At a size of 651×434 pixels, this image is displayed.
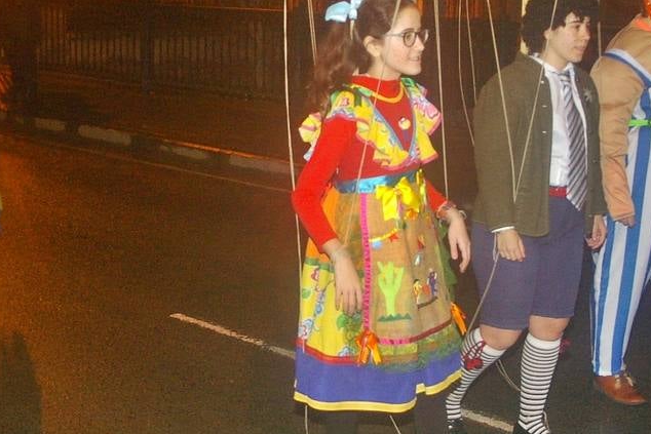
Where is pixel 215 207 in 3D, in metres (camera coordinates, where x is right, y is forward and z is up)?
(-0.88, 10.40, 0.07)

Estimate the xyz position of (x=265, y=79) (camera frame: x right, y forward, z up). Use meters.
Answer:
(-0.77, 16.77, 1.77)

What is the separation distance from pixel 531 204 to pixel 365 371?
97cm

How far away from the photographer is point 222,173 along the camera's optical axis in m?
12.3

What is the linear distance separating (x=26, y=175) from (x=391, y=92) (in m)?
7.96

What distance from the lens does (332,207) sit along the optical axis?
4276mm

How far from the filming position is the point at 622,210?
536 cm

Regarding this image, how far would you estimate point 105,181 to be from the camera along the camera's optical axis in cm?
1150

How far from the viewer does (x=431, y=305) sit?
14.1 feet

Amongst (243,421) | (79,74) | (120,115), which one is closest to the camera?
(243,421)

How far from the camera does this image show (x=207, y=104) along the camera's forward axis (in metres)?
16.8

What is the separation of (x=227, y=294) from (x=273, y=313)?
0.48m

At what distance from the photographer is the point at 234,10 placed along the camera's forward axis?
55.2 feet

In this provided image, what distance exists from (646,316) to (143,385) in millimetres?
3172

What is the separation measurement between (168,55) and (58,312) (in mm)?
11109

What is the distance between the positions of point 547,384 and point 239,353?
1.82 m

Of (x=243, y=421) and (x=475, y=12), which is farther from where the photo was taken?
(x=475, y=12)

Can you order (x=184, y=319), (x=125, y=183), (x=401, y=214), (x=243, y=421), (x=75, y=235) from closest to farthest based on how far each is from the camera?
(x=401, y=214)
(x=243, y=421)
(x=184, y=319)
(x=75, y=235)
(x=125, y=183)

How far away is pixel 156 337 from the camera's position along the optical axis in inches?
266

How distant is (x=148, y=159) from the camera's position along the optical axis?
13039 millimetres

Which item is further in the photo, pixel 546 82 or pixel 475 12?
pixel 475 12

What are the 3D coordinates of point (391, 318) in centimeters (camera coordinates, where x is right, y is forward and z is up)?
(21, 422, -33)

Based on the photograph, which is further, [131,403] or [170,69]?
[170,69]
